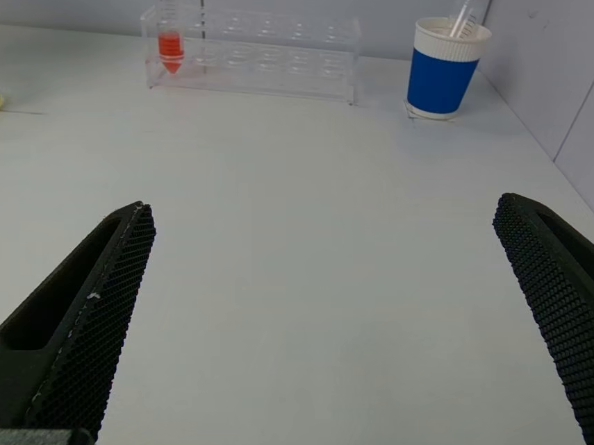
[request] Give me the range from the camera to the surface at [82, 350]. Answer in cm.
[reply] 8.3 centimetres
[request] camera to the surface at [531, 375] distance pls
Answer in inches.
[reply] 9.9 inches
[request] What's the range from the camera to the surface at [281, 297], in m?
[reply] 0.281 metres
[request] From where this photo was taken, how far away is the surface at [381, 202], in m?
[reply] 0.372 metres
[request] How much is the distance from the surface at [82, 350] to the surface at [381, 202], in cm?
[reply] 31.1 centimetres
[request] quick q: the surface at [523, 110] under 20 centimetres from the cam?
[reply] no
